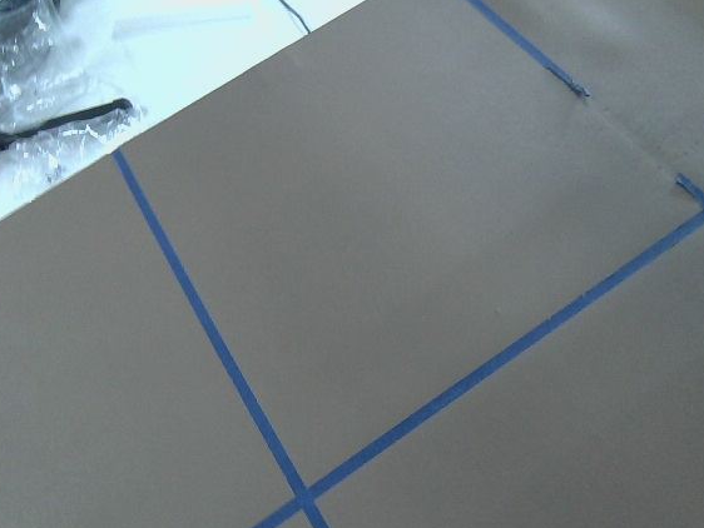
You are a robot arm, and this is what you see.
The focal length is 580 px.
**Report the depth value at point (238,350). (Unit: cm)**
That's 49.1 centimetres.

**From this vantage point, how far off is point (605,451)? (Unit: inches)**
It's 16.4 inches away.

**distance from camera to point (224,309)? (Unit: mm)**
Estimated at 510 millimetres.

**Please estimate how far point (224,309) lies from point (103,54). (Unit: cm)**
That's roughly 51.8 centimetres.

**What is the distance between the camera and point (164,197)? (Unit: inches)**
Point (164,197) sits about 22.5 inches away.

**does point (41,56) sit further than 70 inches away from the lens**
no

